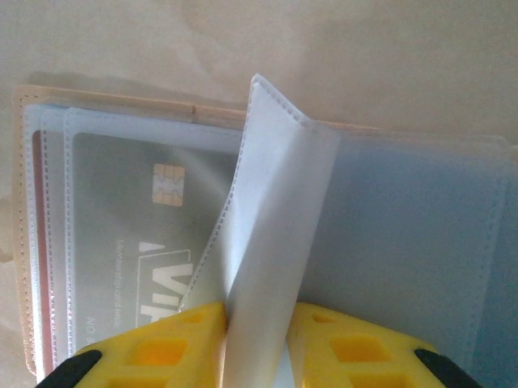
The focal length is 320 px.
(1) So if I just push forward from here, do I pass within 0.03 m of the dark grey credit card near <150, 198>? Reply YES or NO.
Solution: NO
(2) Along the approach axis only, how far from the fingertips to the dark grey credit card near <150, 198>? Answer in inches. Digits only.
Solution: 0.4
